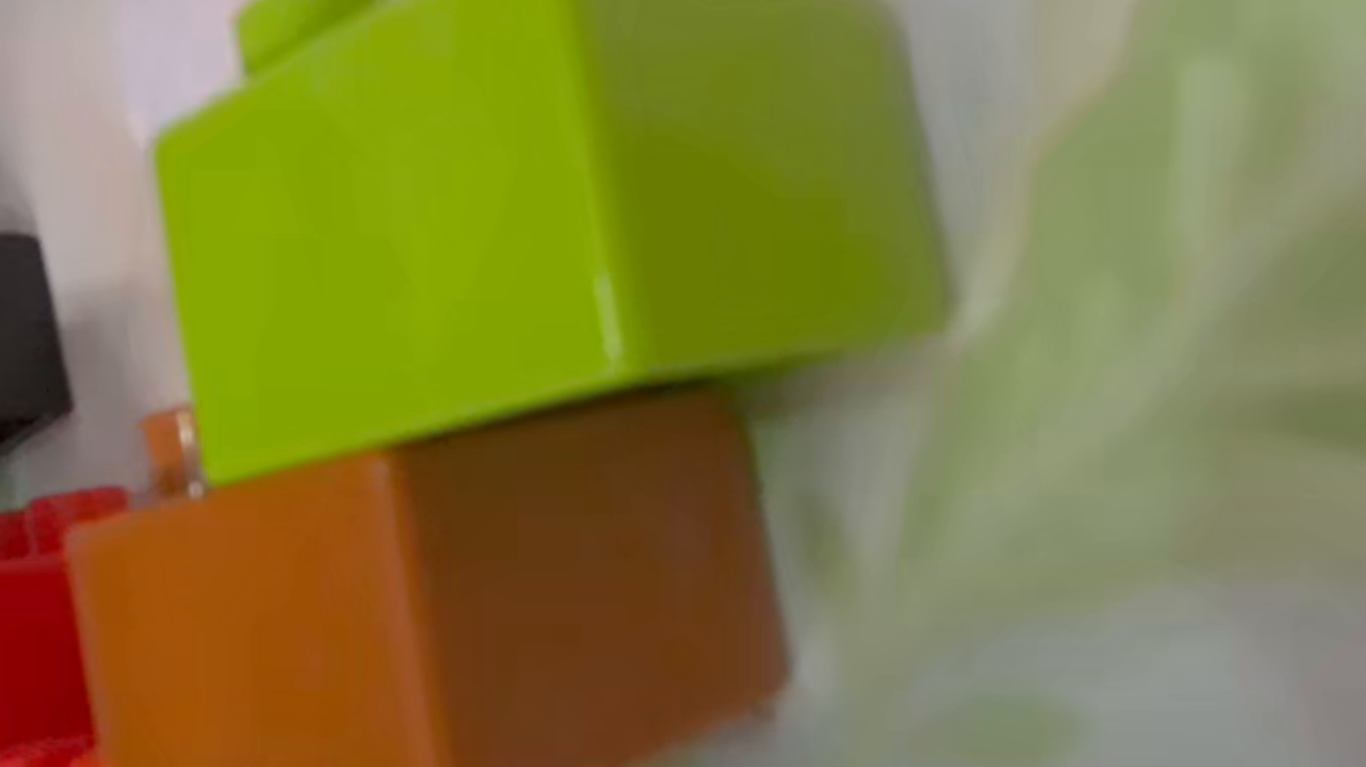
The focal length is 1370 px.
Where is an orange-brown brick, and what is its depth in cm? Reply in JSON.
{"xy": [400, 643], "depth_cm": 7.8}
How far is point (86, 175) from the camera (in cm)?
14.6
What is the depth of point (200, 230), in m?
0.087
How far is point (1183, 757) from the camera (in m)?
0.075
